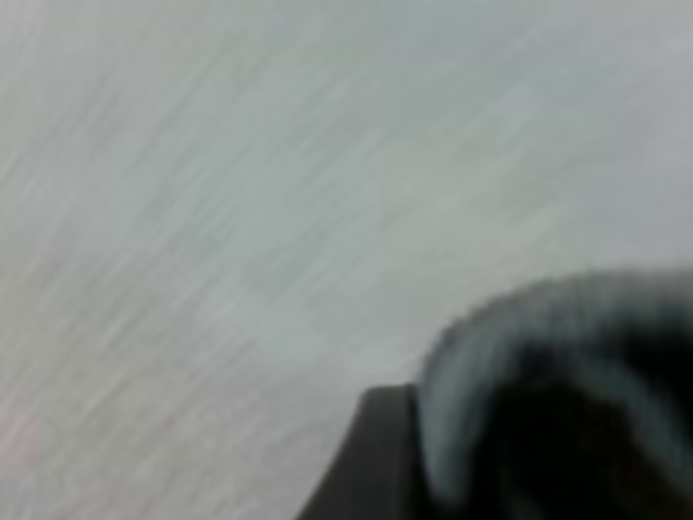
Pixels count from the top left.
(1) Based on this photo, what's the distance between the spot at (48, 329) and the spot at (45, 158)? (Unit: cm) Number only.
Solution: 6
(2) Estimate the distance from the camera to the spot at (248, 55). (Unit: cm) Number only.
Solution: 38
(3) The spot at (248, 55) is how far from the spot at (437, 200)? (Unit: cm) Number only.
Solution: 9
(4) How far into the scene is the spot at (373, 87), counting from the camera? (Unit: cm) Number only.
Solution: 36
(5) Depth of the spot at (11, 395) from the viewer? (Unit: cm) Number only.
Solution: 37
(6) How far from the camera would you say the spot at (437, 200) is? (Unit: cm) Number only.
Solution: 35
